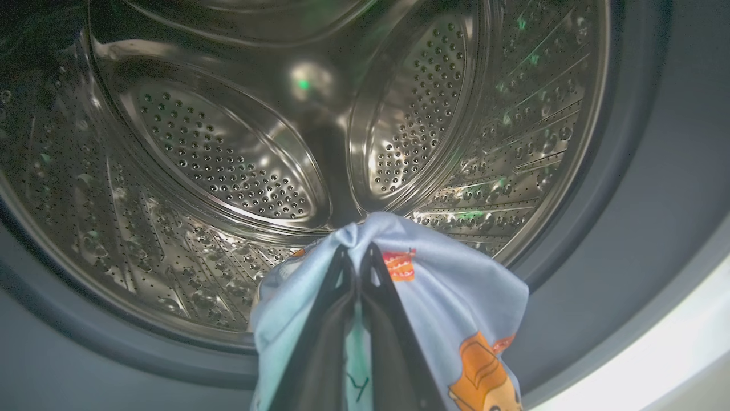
> Quick one: depth of point (493,197)? No need to be exact.
14 inches.
> I'd like to know the distance between point (493,197) and point (363,212). No need to be exact.
8 inches.
> Tell me how far it is between point (538,71) and point (660,49). No need to be exact.
9 inches.
> Quick one: depth of point (363,212)? No need to be exact.
19 inches.
> Give me the range from the camera to point (538,71). No need to be exact.
12 inches.
> Distance from camera to point (623,35): does it exceed 2.1 inches? Yes or no?
Yes.
> how far away is point (660,49) from the camera in this shot
No need to be exact.
4 inches.
> Guess how far point (542,98) is from the lens. No need to be exact.
12 inches.
